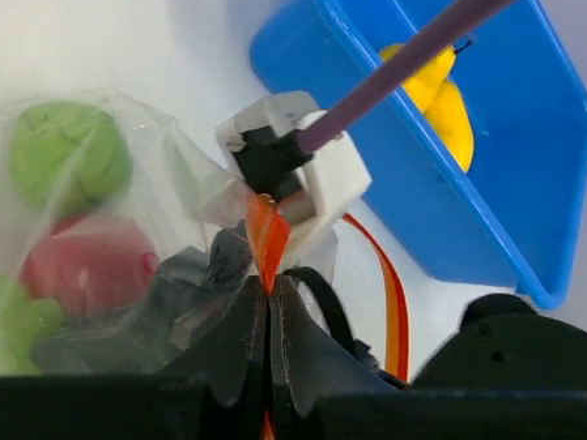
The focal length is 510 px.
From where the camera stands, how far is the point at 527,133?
66.4 centimetres

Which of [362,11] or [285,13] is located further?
[362,11]

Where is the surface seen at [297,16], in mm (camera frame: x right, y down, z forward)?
(2, -149, 374)

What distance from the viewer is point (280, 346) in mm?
94

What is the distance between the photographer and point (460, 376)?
0.374 feet

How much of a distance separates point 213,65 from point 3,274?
0.757 ft

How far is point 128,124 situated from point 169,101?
0.139 ft

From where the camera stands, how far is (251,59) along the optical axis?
443 mm

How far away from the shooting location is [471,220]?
1.446ft

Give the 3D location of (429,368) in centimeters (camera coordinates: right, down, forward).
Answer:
(3.0, 3.3, 11.5)

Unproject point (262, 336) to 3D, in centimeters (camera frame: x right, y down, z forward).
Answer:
(-0.6, 2.2, 9.8)

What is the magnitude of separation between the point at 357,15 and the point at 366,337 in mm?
342

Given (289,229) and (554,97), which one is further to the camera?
(554,97)

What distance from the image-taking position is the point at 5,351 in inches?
11.04

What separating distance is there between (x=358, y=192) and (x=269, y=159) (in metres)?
0.04

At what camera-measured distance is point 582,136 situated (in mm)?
620

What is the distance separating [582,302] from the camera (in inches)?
26.89

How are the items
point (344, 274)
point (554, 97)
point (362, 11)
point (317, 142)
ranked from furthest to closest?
point (554, 97)
point (362, 11)
point (344, 274)
point (317, 142)

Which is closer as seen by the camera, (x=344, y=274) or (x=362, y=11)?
(x=344, y=274)

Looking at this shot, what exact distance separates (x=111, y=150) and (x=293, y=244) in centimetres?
23.0

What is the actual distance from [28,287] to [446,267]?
395 millimetres

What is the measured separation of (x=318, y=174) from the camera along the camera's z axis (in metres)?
0.16

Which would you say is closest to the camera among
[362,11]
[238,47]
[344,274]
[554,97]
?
[238,47]
